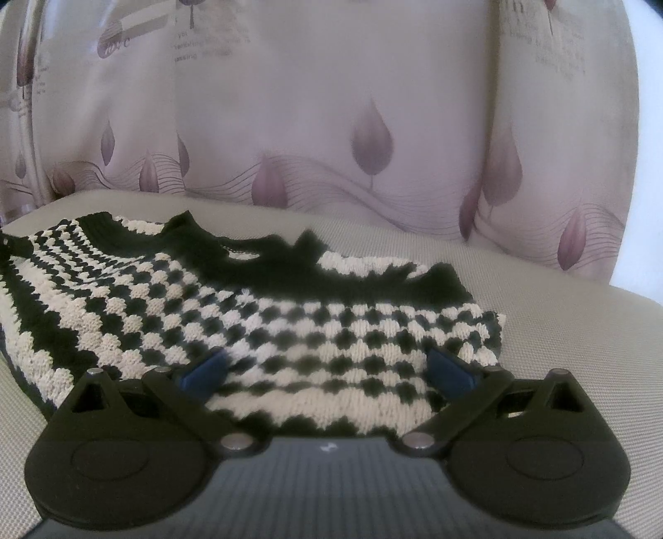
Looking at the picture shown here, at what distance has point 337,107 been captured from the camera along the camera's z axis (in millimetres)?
330

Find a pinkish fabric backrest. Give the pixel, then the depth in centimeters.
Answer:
(332, 104), 32.9 centimeters

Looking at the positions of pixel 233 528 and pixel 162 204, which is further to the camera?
pixel 162 204

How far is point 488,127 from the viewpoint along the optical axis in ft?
0.95

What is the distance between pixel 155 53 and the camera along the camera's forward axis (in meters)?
0.33

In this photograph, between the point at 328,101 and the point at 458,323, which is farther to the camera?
the point at 328,101

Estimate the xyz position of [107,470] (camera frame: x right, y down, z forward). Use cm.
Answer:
(-4.2, 3.6, 3.8)

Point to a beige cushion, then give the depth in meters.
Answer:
(560, 324), 0.216 meters

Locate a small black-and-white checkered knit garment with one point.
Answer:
(290, 324)

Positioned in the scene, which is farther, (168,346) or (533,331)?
(533,331)

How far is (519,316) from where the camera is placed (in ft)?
0.73

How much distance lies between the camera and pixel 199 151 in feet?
1.29

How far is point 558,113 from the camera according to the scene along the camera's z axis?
0.23 m

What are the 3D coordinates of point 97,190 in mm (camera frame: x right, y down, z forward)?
(-486, -180, 482)

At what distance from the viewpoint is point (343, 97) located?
1.056 feet

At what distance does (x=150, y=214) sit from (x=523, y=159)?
1.506ft

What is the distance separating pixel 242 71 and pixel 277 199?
7.33 inches

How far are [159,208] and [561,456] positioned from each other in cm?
46.2

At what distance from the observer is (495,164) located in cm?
29.0

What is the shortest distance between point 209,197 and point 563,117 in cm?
48.0
